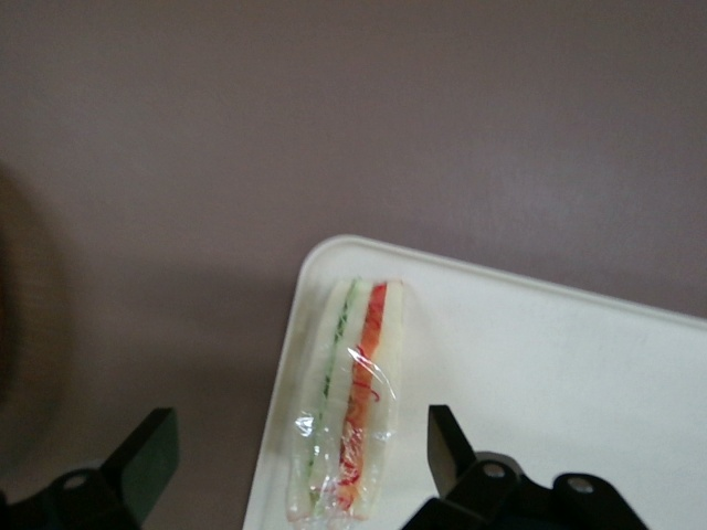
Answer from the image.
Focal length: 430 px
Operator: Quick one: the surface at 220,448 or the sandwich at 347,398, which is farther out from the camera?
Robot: The surface at 220,448 lies farther out.
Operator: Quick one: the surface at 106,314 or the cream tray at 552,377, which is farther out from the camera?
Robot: The surface at 106,314 lies farther out.
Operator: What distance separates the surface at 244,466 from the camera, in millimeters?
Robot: Around 320mm.
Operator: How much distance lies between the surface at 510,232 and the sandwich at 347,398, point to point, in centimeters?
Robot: Around 15cm, point to point.
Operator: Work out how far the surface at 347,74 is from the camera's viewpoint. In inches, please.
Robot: 12in.
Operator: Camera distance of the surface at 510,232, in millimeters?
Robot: The camera is 286mm from the surface at 510,232.
